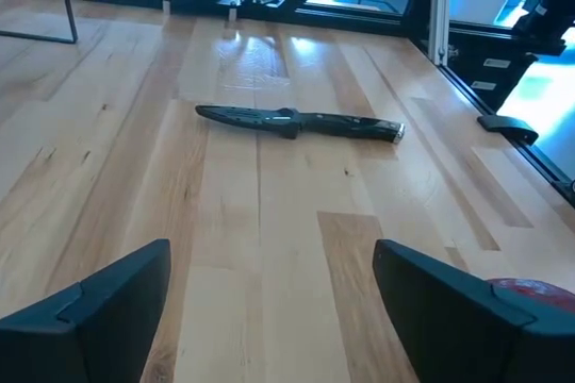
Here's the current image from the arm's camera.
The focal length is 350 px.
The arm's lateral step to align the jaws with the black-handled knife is 2cm right.
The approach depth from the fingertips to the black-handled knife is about 22cm.
